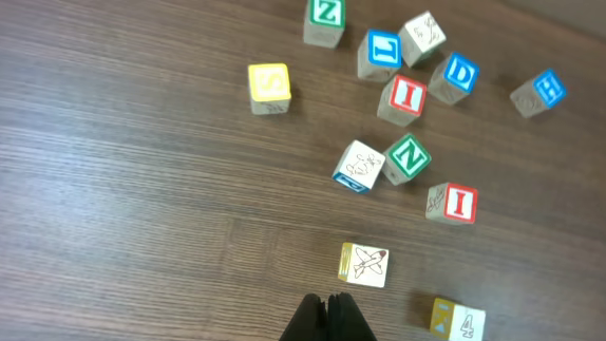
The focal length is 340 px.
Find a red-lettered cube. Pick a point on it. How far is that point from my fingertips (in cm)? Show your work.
Where the fingertips would meet: at (328, 312), depth ≈ 9.5 cm
Red-lettered cube: at (452, 199), depth ≈ 28.9 cm
Forward = object depth − fingertip depth = 28.9 − 9.5 = 19.4 cm
Right of the fingertips ≈ 10.3 cm
Down from the fingertips ≈ -2.7 cm
Distance = √(forward² + right² + down²) = √(19.4² + 10.3² + (-2.7)²) = 22.1 cm
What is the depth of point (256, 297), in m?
0.270
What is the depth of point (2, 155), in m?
0.247
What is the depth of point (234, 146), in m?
0.285
